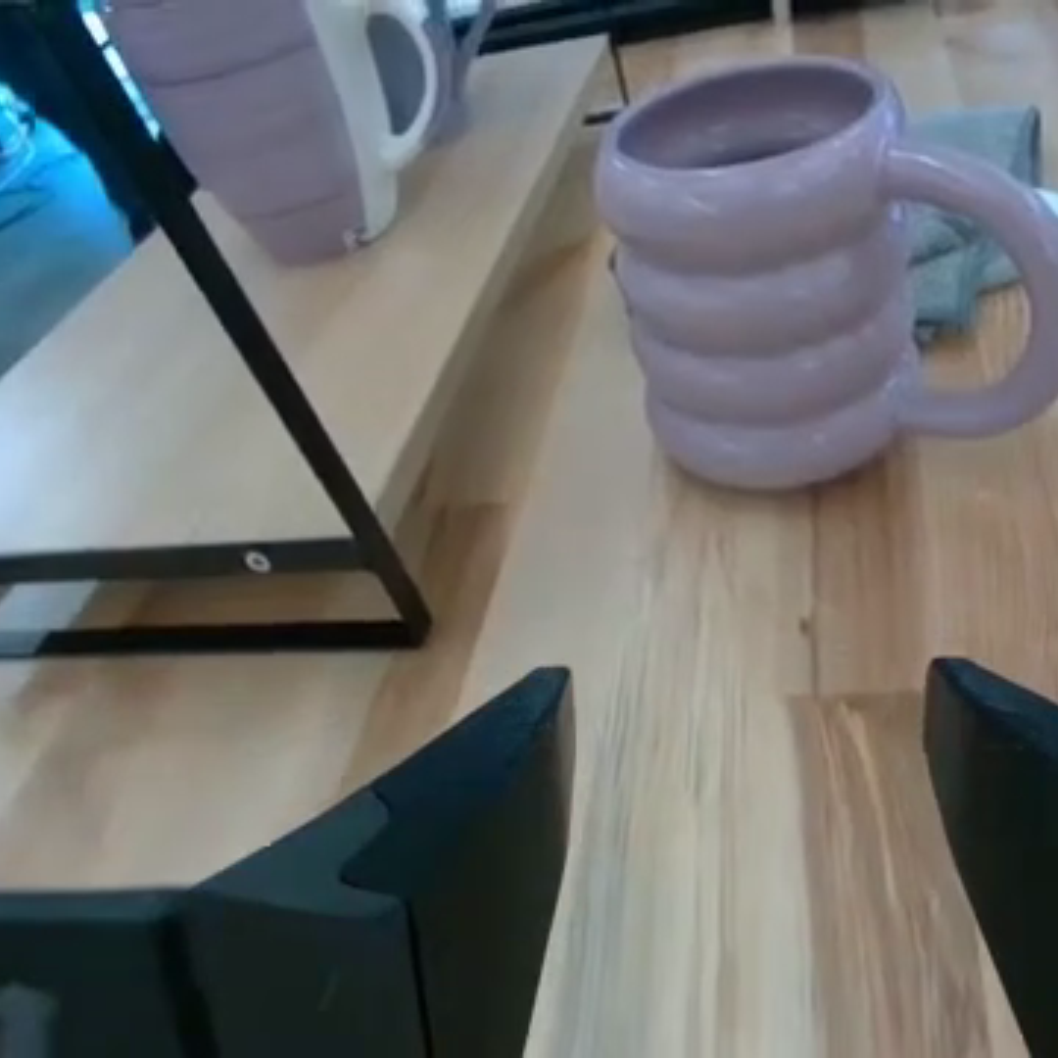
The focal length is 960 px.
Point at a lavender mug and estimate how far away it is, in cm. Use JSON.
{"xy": [759, 166], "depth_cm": 23.0}
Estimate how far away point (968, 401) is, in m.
0.269
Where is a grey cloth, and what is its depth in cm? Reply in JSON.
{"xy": [956, 263], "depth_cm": 35.5}
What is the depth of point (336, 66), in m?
0.346
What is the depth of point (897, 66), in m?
0.539
